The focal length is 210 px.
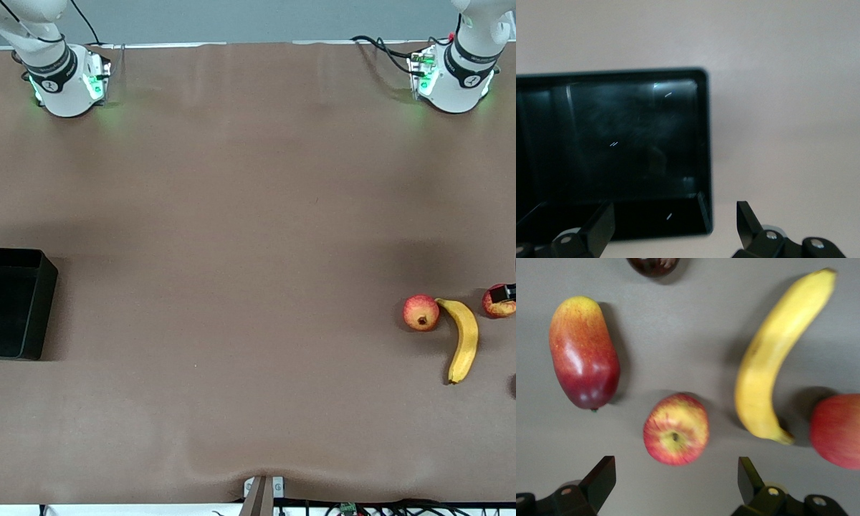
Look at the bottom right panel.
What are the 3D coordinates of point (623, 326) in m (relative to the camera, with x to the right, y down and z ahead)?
(-0.079, -0.075, 0.248)

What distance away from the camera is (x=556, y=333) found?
0.669 feet

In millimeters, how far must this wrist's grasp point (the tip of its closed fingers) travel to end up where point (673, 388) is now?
118

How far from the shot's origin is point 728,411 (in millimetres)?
264

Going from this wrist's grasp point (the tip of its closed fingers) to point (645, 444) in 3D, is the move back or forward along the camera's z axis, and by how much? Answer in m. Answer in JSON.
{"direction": "forward", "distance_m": 0.054}

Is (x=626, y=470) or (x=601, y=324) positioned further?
(x=626, y=470)

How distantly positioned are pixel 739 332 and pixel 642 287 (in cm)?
12.2

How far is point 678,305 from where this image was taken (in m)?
0.236

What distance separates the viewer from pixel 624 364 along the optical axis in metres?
0.260

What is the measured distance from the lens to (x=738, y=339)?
0.241 m

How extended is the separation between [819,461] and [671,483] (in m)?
0.203

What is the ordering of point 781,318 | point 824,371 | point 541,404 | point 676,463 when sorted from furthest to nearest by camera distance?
point 541,404 > point 824,371 > point 676,463 > point 781,318

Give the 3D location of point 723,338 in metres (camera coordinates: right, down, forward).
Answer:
(0.039, -0.059, 0.242)

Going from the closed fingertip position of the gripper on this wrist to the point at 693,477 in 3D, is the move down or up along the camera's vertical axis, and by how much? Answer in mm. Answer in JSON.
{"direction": "down", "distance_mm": 63}

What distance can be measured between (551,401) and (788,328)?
0.999ft

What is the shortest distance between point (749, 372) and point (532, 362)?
0.895ft

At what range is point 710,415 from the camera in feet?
0.880

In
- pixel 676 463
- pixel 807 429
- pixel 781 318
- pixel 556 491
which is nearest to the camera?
pixel 556 491

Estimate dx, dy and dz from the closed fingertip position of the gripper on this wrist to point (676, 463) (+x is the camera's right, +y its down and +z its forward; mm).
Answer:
(-4, 15, 54)

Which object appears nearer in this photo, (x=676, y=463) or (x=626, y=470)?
(x=676, y=463)

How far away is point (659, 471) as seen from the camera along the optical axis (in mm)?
297

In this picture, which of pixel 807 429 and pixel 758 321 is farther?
pixel 807 429

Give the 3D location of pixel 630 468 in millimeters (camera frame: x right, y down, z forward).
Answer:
(-86, 115, 300)

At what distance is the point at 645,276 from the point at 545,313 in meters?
0.142

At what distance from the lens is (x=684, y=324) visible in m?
0.241

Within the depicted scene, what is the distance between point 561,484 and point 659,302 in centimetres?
30.5

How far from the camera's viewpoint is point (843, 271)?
214 mm
